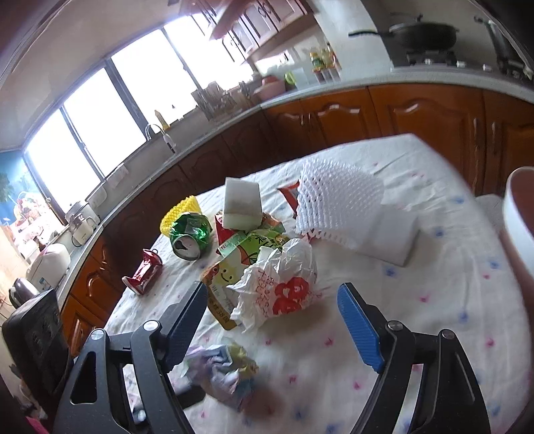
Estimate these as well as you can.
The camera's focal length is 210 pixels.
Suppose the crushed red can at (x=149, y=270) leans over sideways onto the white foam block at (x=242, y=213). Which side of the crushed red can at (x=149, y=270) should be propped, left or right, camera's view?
Right

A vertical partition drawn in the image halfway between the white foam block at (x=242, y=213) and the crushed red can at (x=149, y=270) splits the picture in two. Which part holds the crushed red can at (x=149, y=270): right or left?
Left

